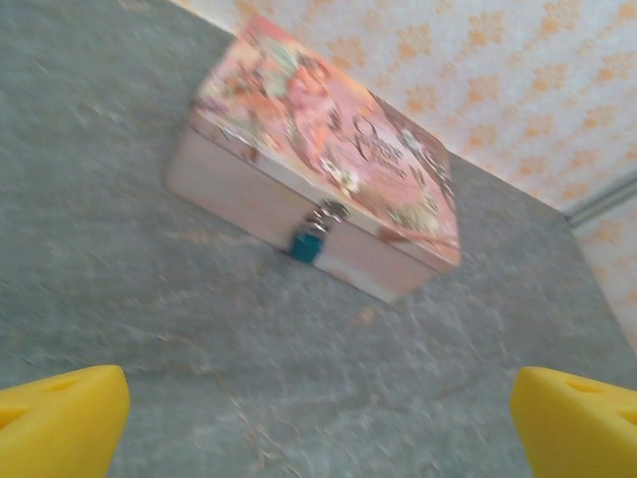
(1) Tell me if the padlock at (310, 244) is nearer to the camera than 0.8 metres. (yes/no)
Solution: yes
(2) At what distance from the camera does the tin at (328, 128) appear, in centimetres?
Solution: 32.7 centimetres
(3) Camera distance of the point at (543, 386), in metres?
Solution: 0.082 metres
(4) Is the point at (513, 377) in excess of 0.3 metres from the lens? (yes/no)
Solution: yes
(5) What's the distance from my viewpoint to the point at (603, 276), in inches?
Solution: 30.6 inches
